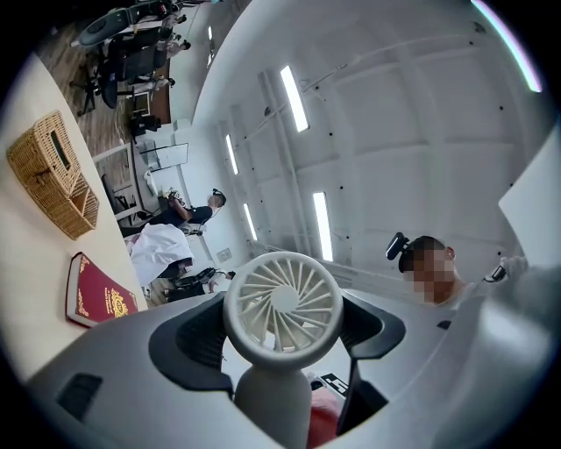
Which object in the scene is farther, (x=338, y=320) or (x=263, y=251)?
(x=263, y=251)

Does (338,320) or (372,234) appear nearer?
(338,320)

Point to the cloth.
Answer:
(324,425)

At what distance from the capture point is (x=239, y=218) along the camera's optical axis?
5092 millimetres

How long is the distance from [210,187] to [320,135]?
3.870m

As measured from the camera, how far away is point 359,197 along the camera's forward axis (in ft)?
7.590

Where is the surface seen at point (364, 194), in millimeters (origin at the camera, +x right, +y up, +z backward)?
(1600, 634, -2231)

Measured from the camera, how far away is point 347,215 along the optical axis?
8.590 ft

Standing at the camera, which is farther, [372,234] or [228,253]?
[228,253]

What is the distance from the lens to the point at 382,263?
234.7 cm

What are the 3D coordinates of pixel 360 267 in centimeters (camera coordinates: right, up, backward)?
(189.2, -94.3, -275.7)

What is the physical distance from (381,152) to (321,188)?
1420 mm

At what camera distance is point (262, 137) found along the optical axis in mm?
3232

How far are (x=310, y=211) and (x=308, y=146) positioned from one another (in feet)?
5.078

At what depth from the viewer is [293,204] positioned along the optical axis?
3207mm

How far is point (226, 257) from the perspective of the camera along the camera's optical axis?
4.870 meters

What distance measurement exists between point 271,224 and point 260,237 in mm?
725

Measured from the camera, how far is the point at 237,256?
16.902ft
